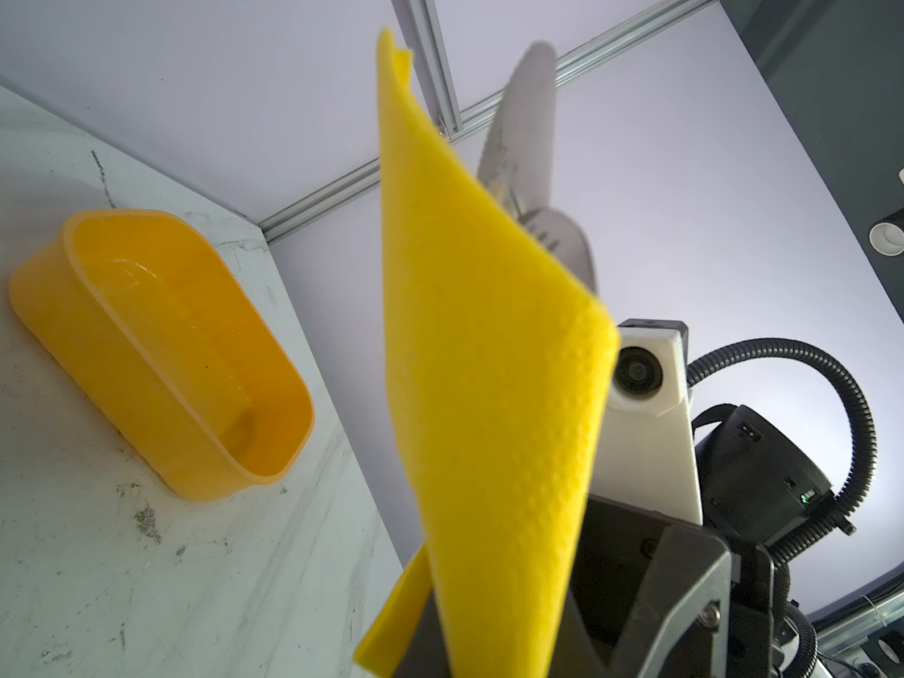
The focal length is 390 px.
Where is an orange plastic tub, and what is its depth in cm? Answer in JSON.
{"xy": [131, 300], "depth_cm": 35.8}
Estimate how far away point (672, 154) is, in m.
0.708
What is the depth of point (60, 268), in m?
0.256
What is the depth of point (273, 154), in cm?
59.4
